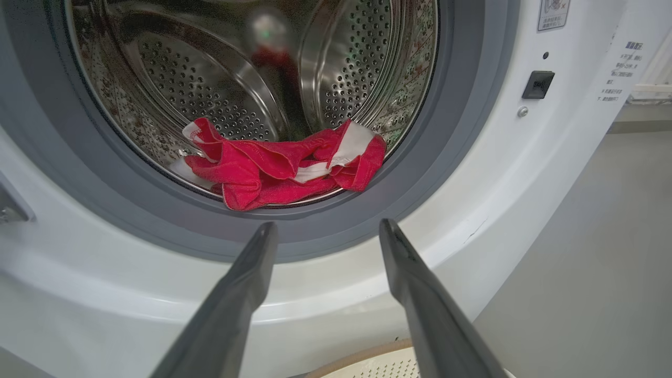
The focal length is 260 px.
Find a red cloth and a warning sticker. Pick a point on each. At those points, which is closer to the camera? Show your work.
Red cloth: at (250, 167), depth ≈ 24.7 cm
Warning sticker: at (549, 19), depth ≈ 16.0 cm
Comparison: 16.0 < 24.7
Closer: warning sticker
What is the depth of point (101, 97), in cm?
18.2
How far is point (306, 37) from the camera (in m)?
0.393
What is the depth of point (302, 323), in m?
0.282
